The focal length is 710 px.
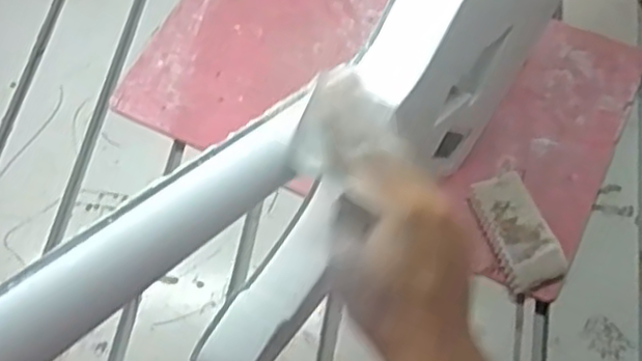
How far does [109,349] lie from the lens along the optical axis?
0.71 m

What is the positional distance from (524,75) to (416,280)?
1.728ft

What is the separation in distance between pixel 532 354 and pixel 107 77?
573mm

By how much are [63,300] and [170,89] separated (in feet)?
1.95

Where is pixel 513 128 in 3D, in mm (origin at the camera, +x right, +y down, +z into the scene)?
(213, -57, 791)

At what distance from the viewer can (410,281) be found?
0.36 m

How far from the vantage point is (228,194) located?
346mm

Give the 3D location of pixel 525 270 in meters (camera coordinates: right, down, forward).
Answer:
(0.201, 0.089, 0.697)

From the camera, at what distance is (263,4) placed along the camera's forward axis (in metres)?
0.89

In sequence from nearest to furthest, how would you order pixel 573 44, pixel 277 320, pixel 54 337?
pixel 54 337 → pixel 277 320 → pixel 573 44

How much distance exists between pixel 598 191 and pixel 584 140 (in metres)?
0.06

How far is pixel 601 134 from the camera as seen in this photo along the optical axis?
31.07 inches

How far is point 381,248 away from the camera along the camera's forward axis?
1.211ft

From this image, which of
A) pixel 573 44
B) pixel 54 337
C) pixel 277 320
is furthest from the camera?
pixel 573 44

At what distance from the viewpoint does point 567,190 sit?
755 mm

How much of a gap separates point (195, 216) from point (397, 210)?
106 mm

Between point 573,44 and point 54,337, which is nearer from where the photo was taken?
point 54,337

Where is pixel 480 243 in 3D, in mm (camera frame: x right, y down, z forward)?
(166, 66, 740)

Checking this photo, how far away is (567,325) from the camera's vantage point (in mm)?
706

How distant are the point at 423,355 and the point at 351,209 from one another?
0.285ft

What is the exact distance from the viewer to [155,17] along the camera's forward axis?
0.89m
